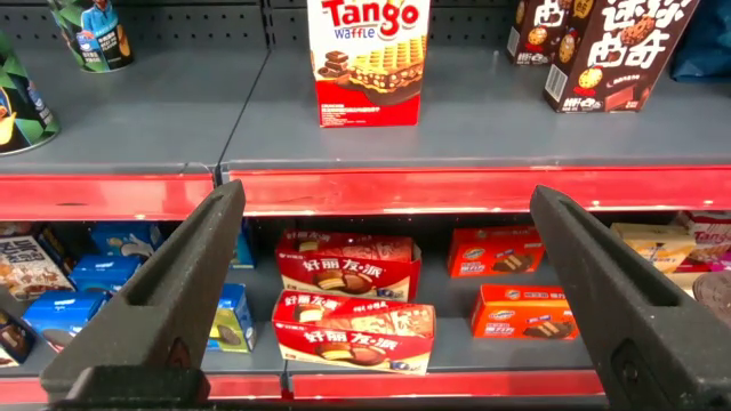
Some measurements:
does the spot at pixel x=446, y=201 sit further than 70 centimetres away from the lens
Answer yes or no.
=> no
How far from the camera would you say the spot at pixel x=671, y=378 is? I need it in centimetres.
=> about 6.8 centimetres
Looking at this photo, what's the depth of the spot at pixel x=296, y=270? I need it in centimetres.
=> about 66.2 centimetres
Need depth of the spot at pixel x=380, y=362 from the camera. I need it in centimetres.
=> about 57.8 centimetres
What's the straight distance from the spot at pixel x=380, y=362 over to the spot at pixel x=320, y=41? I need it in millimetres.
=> about 468 millimetres
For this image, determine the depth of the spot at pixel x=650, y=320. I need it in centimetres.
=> about 7.4 centimetres
